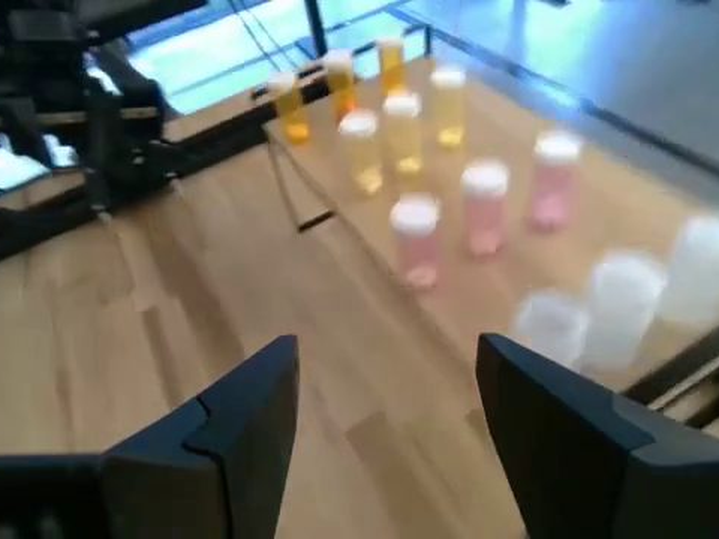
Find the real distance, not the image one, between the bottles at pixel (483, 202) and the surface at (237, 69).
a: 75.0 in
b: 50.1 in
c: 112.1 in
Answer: c
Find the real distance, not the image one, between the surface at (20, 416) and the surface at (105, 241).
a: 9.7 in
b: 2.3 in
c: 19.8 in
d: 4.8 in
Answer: a
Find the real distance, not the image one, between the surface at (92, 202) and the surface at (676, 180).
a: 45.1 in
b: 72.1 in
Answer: b
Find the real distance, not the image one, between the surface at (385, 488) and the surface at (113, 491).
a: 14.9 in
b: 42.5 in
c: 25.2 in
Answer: a
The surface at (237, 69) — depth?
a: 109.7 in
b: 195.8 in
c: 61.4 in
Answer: a
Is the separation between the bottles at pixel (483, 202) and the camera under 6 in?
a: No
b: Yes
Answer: a
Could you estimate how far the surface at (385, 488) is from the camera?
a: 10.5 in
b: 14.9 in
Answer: b
